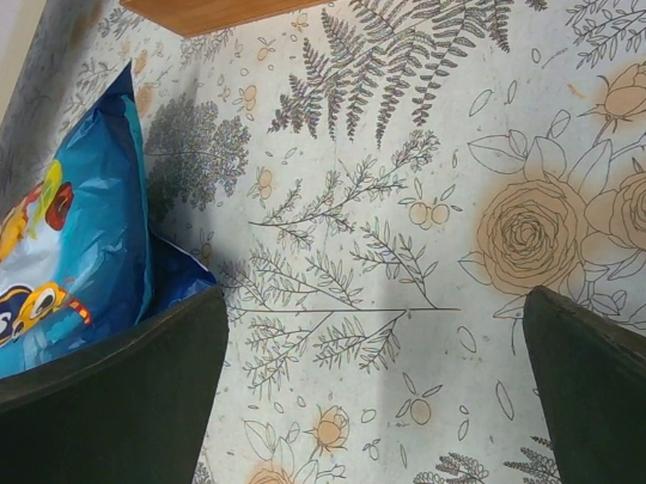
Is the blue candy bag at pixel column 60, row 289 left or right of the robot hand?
left
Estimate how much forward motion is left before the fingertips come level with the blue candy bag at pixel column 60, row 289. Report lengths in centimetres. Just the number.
6.7
